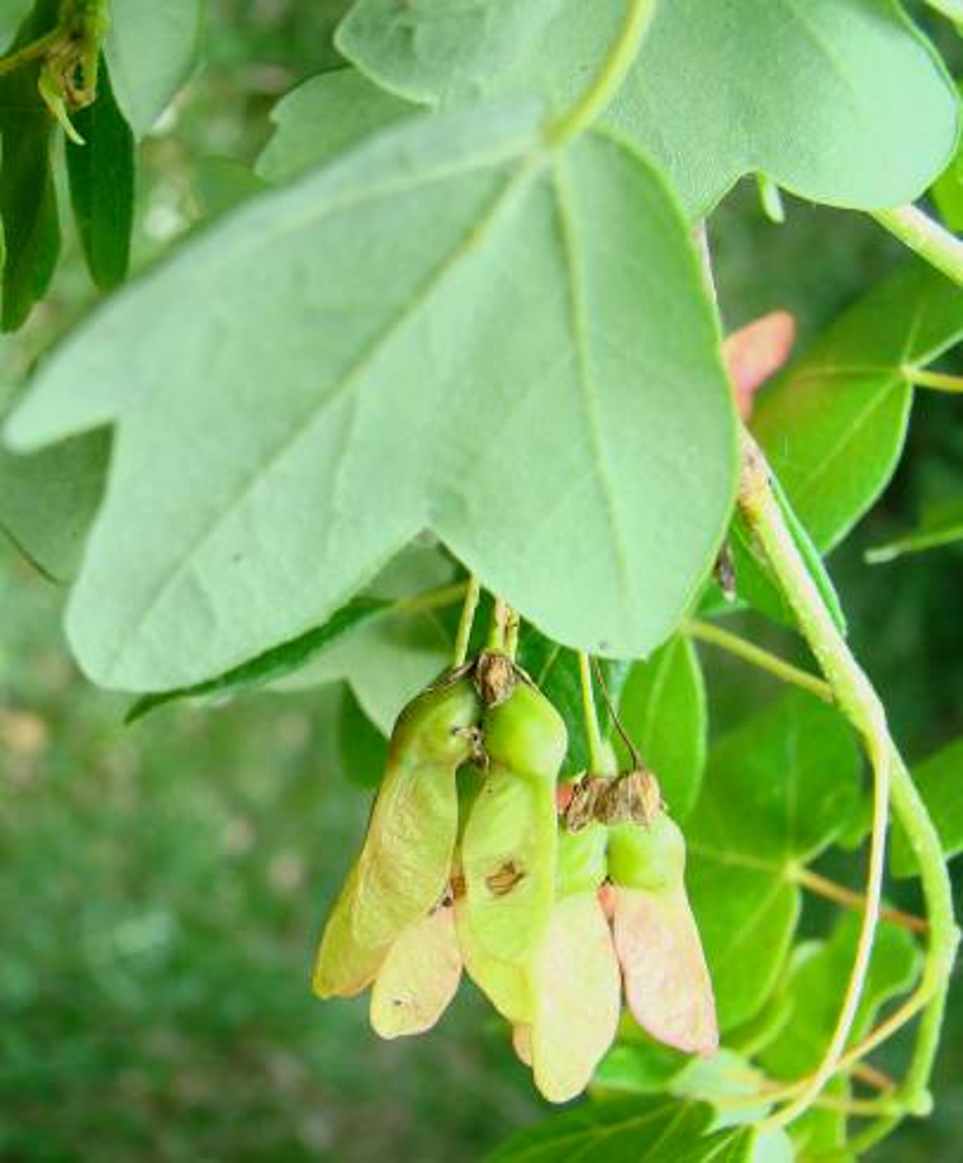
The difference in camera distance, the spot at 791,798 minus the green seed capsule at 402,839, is 9.3 cm.
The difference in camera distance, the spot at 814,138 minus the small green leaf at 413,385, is 3.0 cm.
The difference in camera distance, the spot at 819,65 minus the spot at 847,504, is -6.0 cm.
